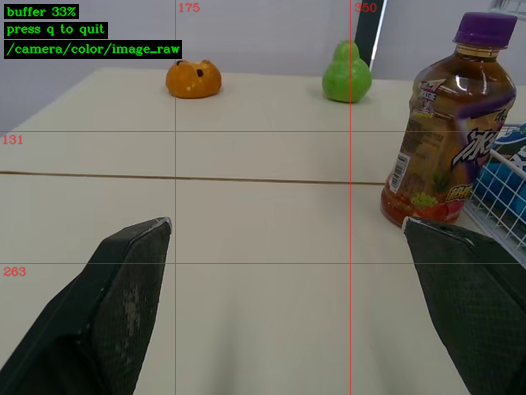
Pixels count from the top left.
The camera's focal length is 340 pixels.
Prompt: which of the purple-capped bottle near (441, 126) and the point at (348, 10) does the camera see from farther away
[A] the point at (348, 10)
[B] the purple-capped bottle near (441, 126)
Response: A

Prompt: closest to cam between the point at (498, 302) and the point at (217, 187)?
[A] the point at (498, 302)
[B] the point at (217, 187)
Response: A

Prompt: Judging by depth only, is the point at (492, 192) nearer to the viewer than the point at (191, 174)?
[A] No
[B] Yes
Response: B

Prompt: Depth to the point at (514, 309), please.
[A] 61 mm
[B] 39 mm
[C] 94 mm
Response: A

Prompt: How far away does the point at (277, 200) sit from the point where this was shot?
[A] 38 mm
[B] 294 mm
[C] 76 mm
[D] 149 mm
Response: B

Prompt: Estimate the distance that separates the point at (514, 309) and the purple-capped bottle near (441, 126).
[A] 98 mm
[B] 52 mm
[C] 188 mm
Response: C

